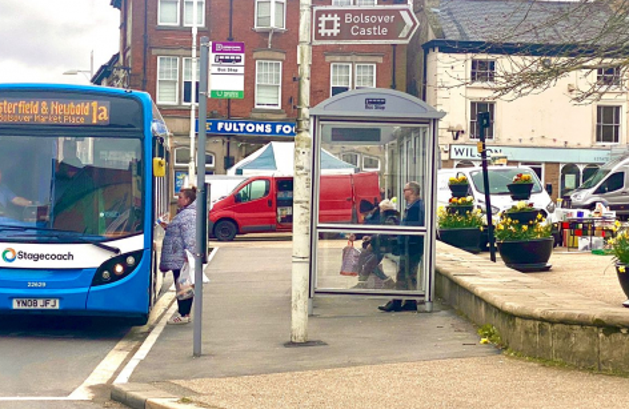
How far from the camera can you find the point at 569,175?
56720mm

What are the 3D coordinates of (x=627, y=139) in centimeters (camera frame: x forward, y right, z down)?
(5695, 1460, -307)

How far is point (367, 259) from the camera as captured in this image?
1506 cm

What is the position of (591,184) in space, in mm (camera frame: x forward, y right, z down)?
(46558, 10570, -777)

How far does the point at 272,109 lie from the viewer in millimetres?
54340

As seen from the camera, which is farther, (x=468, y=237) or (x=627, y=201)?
(x=627, y=201)

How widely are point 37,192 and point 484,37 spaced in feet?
18.1

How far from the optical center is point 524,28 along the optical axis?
12270 millimetres

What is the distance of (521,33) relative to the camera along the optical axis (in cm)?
1170

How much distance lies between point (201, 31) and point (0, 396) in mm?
44963

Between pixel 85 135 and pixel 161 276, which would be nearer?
pixel 85 135

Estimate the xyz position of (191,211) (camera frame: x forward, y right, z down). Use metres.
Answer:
(15.89, -1.65, 0.09)

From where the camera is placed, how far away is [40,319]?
1619cm

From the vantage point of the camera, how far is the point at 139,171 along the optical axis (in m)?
14.3

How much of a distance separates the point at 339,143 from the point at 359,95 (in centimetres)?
74

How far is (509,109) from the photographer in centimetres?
5627

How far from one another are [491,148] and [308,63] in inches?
1694

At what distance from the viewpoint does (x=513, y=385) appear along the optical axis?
9834 mm

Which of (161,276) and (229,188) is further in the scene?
(229,188)

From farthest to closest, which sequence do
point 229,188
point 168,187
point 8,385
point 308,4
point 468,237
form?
point 229,188, point 468,237, point 168,187, point 308,4, point 8,385

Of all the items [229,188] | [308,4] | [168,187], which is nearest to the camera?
[308,4]

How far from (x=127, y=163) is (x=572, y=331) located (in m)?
6.05

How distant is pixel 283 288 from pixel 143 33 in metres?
35.2
